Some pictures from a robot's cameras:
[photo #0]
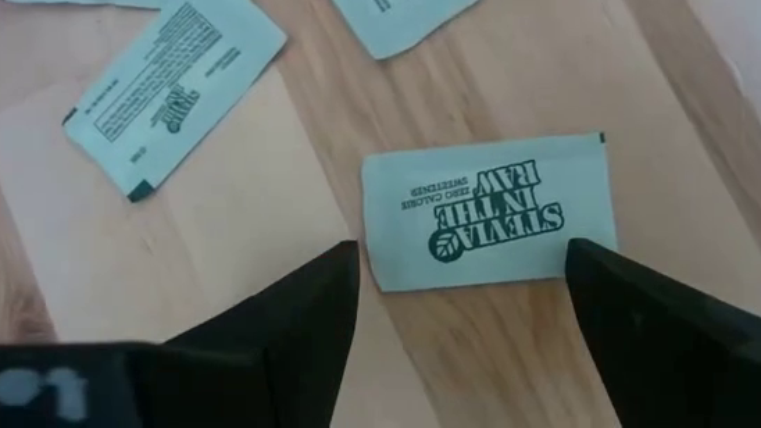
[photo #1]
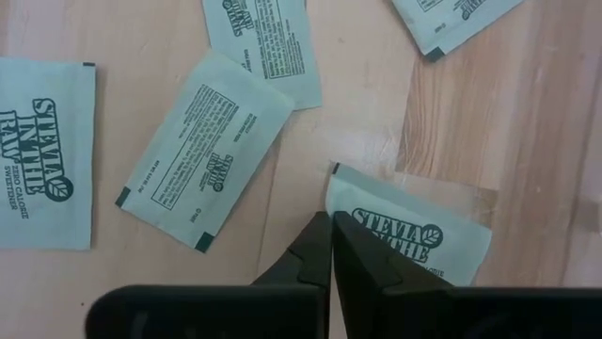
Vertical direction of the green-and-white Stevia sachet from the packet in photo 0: down
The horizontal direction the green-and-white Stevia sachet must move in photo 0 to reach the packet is left.
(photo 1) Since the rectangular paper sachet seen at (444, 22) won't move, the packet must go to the right in the image to meet it.
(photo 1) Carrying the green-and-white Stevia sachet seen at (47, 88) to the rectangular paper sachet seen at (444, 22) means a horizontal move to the right in the frame.
